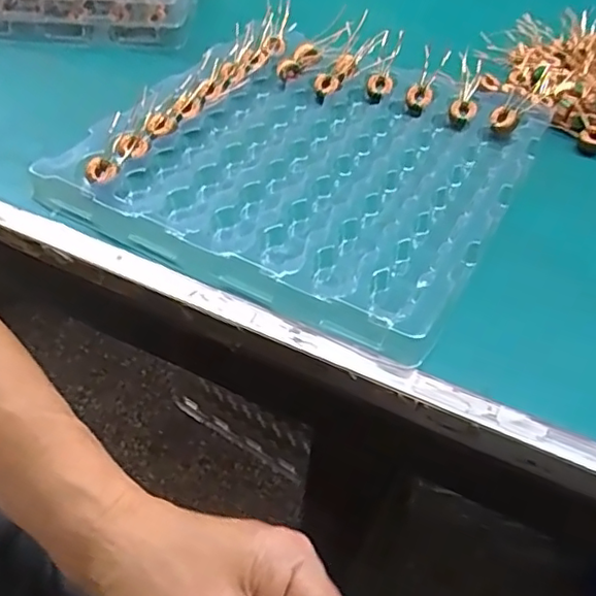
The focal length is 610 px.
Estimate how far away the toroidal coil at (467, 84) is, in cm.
50.9
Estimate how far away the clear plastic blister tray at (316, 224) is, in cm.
44.8
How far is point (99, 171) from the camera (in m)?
0.417
